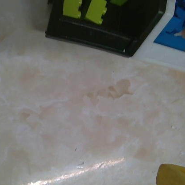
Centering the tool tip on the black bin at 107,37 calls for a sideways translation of 1.8 in to the right.
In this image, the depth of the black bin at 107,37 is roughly 8.4 in.
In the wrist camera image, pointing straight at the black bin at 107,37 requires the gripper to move up.
